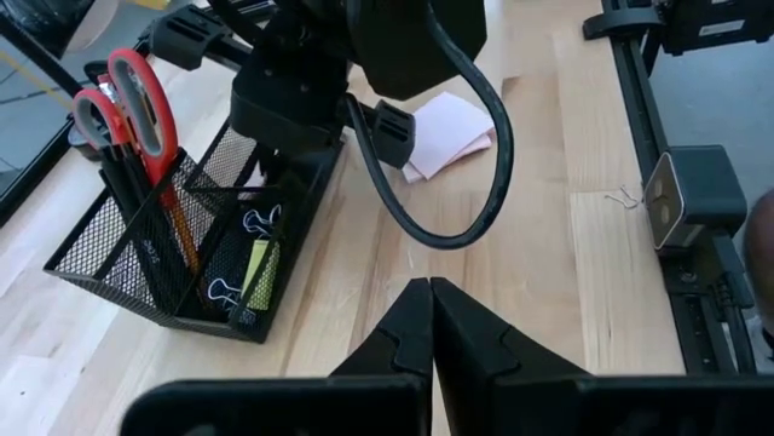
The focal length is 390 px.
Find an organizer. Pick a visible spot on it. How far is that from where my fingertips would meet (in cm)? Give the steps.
Where the fingertips would meet: at (426, 291), depth ≈ 11.0 cm
Organizer: at (114, 253), depth ≈ 25.1 cm
Ahead = object depth - fingertip depth = 25.1 - 11.0 = 14.1 cm
Right of the fingertips ≈ -18.8 cm
Down from the fingertips ≈ 0.1 cm
Straight-line distance = sqrt(ahead^2 + right^2 + down^2) = sqrt(14.1^2 + (-18.8)^2 + 0.1^2) = 23.5 cm
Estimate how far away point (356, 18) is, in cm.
16.1
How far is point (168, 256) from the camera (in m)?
0.28
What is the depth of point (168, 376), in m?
0.29
